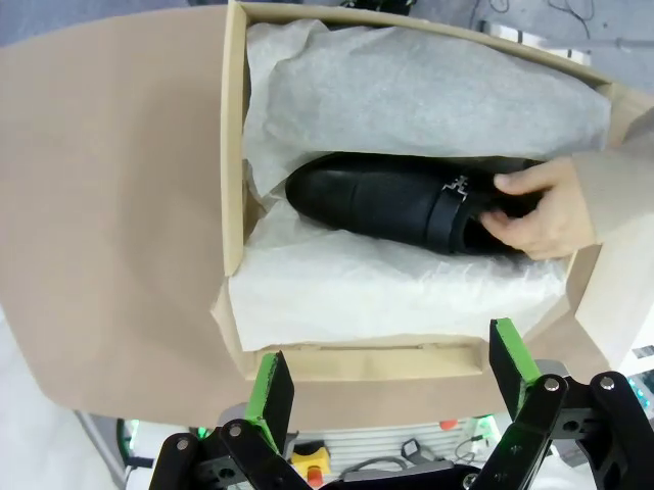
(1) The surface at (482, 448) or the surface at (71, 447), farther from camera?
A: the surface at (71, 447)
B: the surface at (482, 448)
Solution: A
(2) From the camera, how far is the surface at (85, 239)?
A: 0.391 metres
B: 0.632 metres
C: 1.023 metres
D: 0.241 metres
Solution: A
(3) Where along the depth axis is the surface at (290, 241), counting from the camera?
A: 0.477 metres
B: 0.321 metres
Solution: B
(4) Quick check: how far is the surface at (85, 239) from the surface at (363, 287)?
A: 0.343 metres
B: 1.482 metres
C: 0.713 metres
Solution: A
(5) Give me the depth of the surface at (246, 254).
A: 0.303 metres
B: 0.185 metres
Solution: A
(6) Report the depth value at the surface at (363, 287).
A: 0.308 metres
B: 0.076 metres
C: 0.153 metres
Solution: A
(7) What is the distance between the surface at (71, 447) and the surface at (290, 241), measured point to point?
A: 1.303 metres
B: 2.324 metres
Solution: B
